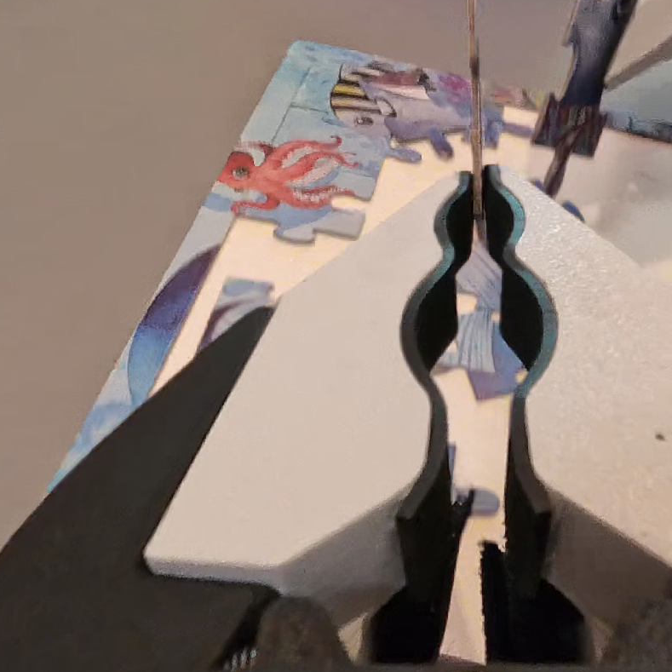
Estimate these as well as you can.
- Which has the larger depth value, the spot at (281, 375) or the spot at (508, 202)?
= spot at (508, 202)
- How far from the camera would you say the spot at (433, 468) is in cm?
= 7.5
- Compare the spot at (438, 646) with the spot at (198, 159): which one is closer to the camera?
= spot at (438, 646)
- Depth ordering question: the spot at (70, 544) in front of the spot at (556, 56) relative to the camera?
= Yes.
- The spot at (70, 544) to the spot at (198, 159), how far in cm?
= 23.4
